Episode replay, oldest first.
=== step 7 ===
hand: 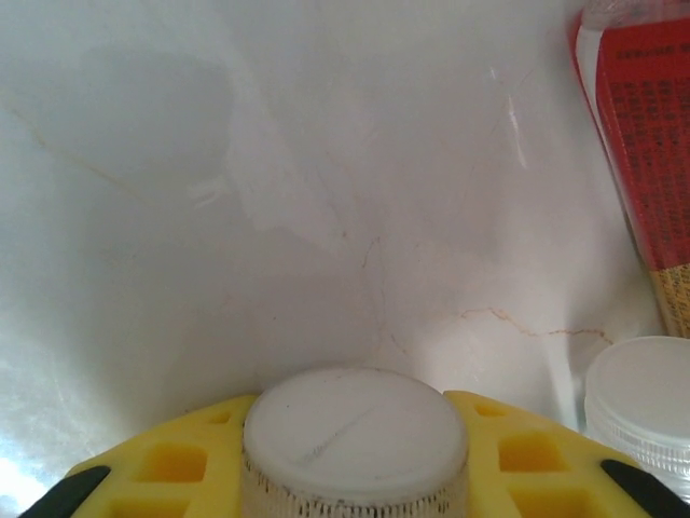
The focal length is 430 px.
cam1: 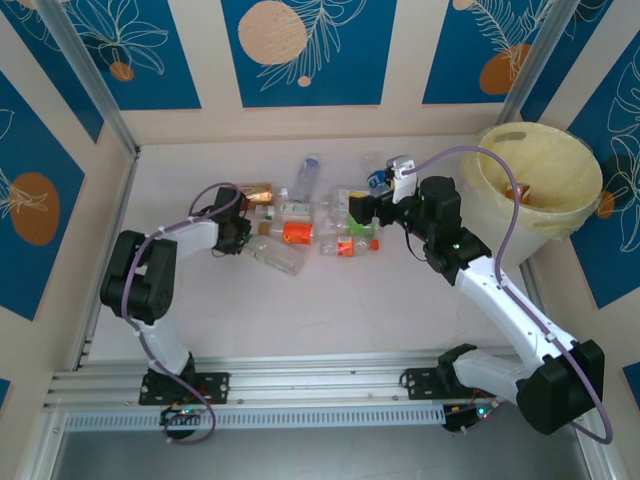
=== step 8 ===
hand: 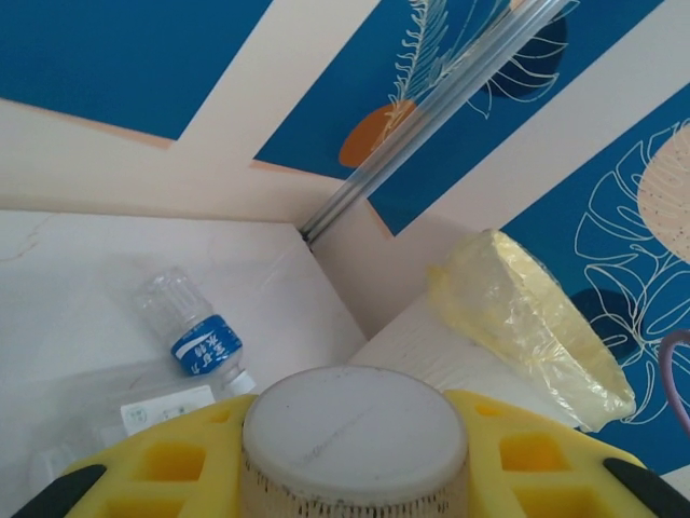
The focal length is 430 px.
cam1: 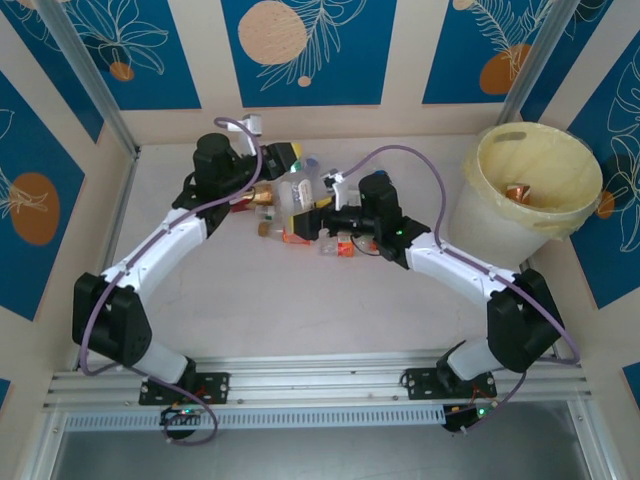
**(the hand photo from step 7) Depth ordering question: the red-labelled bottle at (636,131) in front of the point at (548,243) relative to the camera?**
Yes.

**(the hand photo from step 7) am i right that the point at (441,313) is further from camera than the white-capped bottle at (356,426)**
Yes.

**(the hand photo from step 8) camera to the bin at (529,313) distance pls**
About 42.8 cm.

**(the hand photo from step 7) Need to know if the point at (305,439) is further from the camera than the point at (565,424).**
No.

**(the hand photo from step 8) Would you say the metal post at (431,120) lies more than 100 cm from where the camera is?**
No.

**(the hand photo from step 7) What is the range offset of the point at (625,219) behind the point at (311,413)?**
About 5.7 cm.

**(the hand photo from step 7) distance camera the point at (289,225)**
About 8.4 cm.

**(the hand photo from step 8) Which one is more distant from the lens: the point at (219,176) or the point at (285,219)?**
The point at (285,219).

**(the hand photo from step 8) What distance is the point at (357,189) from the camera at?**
About 82.6 cm.

